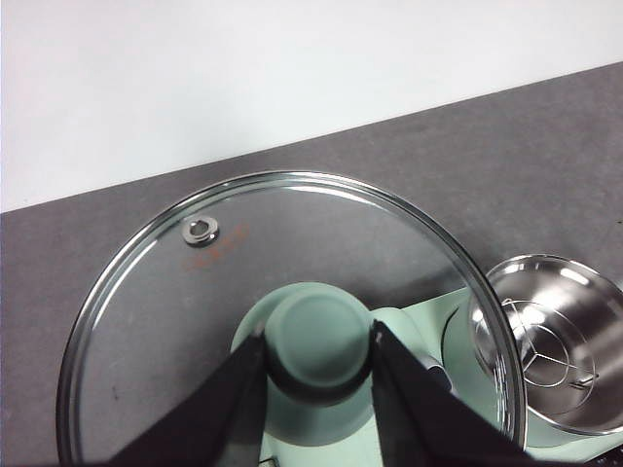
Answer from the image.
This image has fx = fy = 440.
Find the lid. Give the pixel, then the depth in centimeters.

x=282, y=311, 11 cm

Say which is more distant from the camera: the surface at x=487, y=134 or the surface at x=136, y=451. Answer in a sentence.

Depth comparison of the surface at x=487, y=134 and the surface at x=136, y=451: the farther is the surface at x=487, y=134.

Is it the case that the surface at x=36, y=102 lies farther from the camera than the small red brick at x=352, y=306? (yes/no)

I don't see the small red brick anywhere in the frame.

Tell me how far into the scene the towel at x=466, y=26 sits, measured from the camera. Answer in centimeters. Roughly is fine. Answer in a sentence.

I can't tell, because I don't see any towel.

